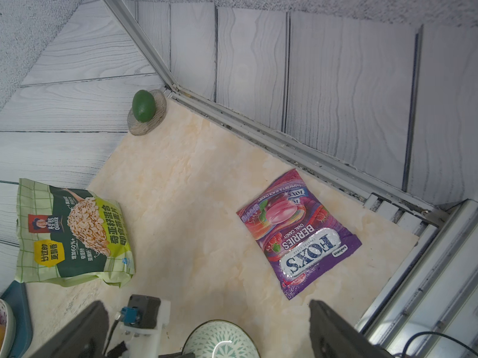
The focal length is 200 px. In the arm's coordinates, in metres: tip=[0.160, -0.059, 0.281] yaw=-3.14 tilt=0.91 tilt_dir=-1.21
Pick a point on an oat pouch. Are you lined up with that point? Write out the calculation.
Oat pouch: pixel (71, 229)
Spot straight below the gripper: (279, 283)
Offset right in the picture ~ -0.352 m
Offset up in the picture ~ 0.081 m
Picture right, in the arm's axes = (cos(yaw), sin(yaw)) = (cos(-3.14), sin(-3.14)) = (-1.000, -0.002)
Picture up, in the arm's axes = (-sin(yaw), cos(yaw)) = (0.002, -1.000)
Move = offset right * picture right + offset up * picture up = -0.352 * (-1.000, -0.002) + 0.081 * (0.002, -1.000) = (0.352, -0.080) m
New position = tip + move = (0.160, -0.059) + (0.352, -0.080) = (0.512, -0.139) m
Distance to move = sqrt(0.352**2 + (-0.080)**2) = 0.361 m
Lined up (within 0.02 m)? 0.361 >= 0.02, so no
